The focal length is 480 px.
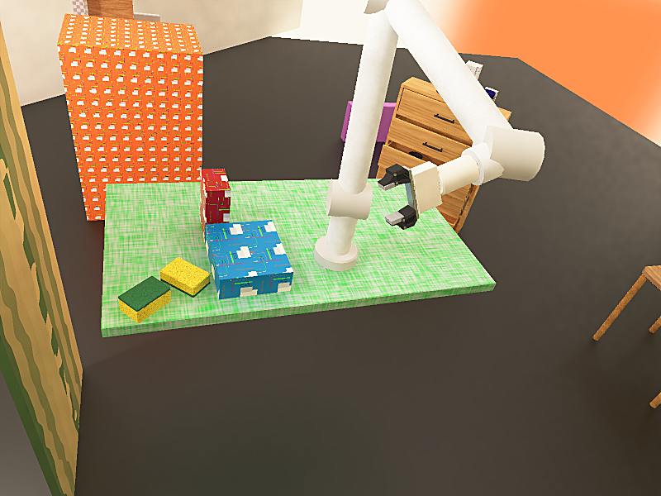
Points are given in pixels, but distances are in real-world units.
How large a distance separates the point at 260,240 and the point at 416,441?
1084mm

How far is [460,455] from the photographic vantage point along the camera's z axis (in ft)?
5.815

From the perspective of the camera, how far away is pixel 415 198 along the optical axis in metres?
0.796

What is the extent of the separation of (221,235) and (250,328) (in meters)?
0.995

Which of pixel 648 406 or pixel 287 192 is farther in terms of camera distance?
pixel 648 406

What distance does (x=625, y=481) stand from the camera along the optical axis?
180.8 cm

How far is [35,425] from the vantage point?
1064mm

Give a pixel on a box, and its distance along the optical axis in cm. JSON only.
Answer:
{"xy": [214, 197], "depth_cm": 112.5}

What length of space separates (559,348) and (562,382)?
0.691 feet

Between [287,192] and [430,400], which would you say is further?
[430,400]

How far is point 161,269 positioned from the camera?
41.72 inches

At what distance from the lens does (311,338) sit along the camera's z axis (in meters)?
2.075

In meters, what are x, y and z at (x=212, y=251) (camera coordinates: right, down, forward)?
(-0.267, 0.008, 1.090)

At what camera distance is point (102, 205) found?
2.374 m

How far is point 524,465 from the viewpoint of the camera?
5.854 feet

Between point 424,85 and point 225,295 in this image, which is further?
point 424,85

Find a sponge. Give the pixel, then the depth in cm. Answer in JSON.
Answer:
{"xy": [145, 298], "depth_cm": 97.5}

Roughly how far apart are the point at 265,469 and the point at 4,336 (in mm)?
992

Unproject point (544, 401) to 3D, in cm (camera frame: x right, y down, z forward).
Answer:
(90.3, 64.8, 203.4)
